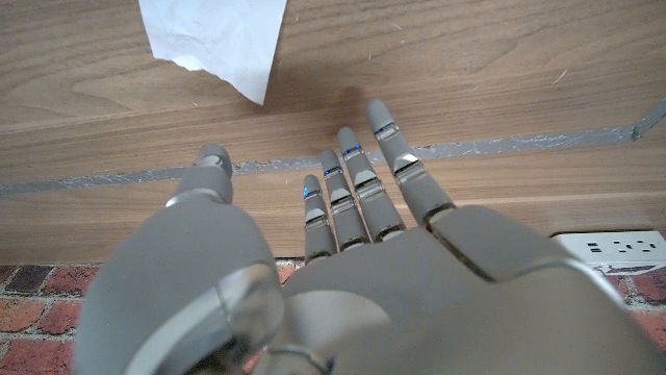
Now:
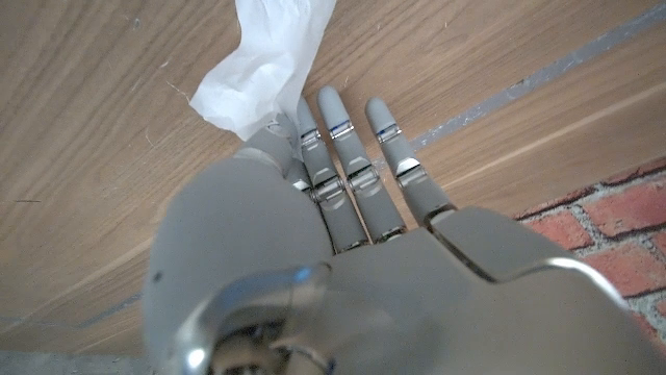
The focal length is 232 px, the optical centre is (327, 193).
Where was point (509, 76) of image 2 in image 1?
[411, 130]
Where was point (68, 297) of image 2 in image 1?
out of view
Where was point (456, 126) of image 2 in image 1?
hidden
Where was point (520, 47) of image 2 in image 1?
[425, 108]
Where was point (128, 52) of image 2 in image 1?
out of view
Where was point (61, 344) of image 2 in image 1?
out of view
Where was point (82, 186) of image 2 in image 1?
out of view
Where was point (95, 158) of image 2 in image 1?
out of view
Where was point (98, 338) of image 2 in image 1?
out of view
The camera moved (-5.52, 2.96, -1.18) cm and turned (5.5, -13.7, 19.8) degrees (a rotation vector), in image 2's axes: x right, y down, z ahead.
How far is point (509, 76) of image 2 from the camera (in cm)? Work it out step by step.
In image 1: (411, 130)
Lens distortion: small, but non-square pixels can throw off triangulation
Estimated depth ≈ 20.0 cm
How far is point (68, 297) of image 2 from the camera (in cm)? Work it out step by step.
In image 1: out of view, so can't triangulate
Estimated depth ≈ 39.3 cm
